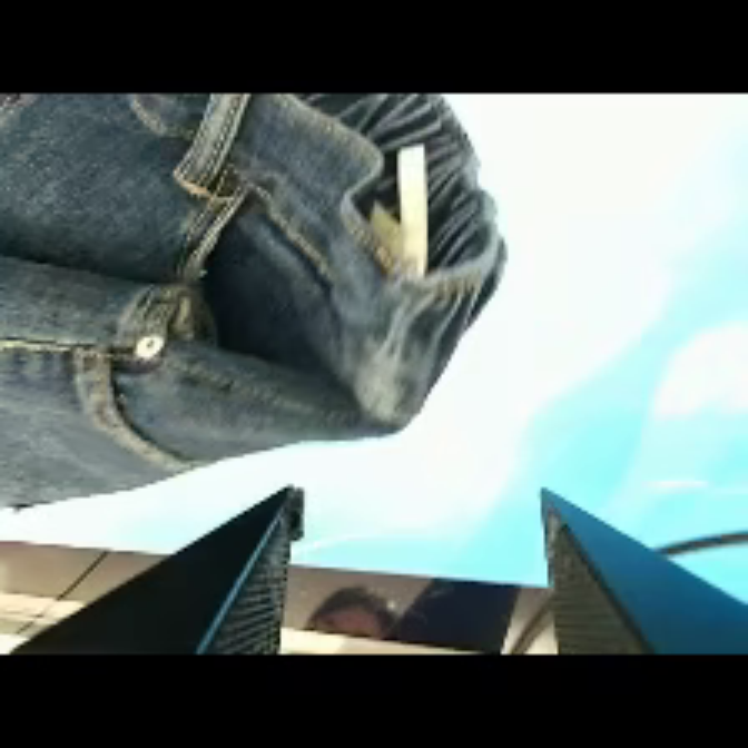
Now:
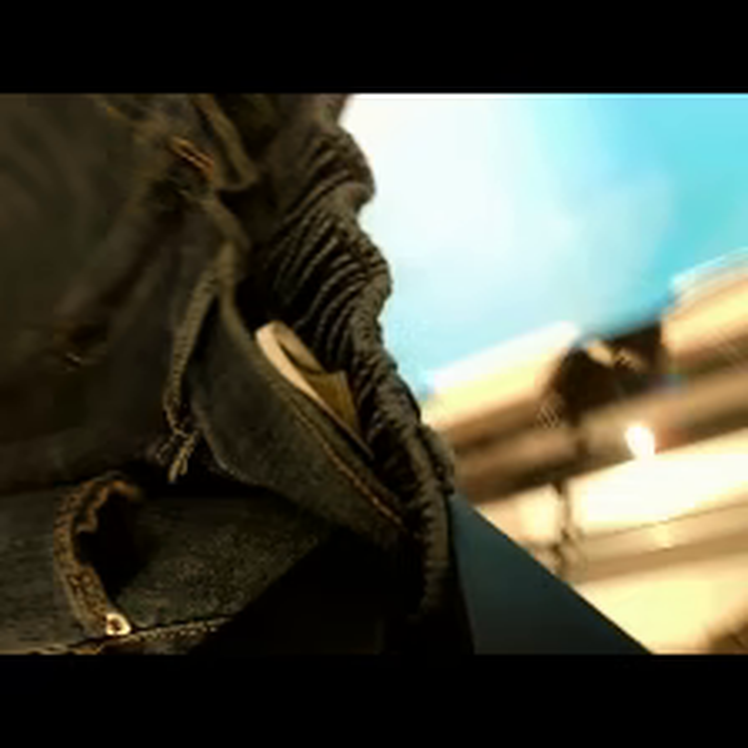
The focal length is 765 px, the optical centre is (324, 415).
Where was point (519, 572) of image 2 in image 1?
on the gripper
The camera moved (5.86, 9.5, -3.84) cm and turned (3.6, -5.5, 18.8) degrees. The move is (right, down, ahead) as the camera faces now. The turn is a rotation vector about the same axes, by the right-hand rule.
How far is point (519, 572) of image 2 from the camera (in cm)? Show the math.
Same point in image 1: it moves with the camera, so can't triangulate
Estimated depth ≈ 12.1 cm
